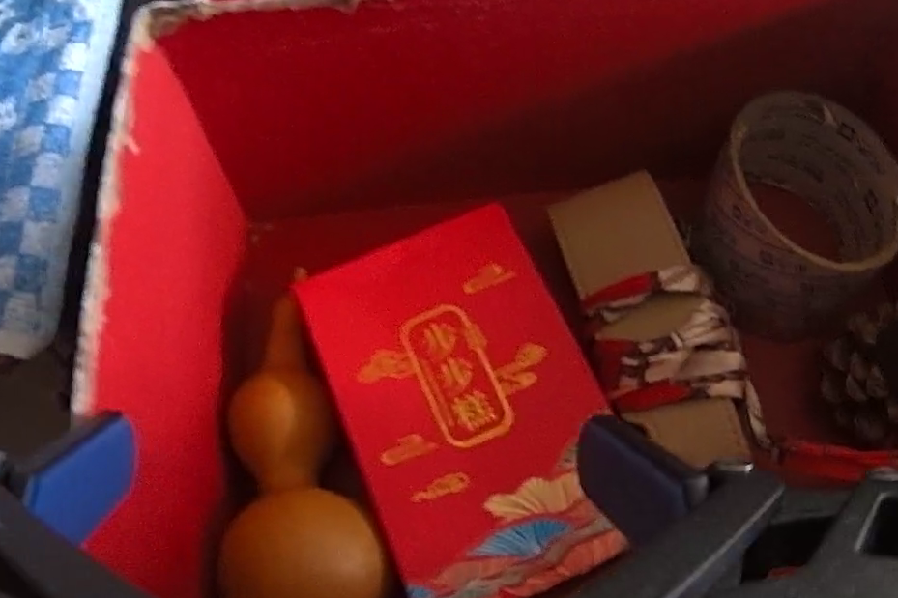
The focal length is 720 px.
in this photo, which way does the red packet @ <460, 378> have to slide to end up at the pine cone: right or left? Answer: right
in this photo, which way does the red cardboard box @ <309, 125> have to slide to end up at the red packet: right or left? Answer: right
Which way, left or right, should the red packet be dragged across the image to reach the tape roll? Answer: right
Vertically in the image, from the tape roll to the red packet: up or down? Answer: down
Is the red packet narrower than a width of 3 cm? Answer: no
From the tape roll, which vertical direction in the image leads to the pine cone? Say up or down. Answer: down
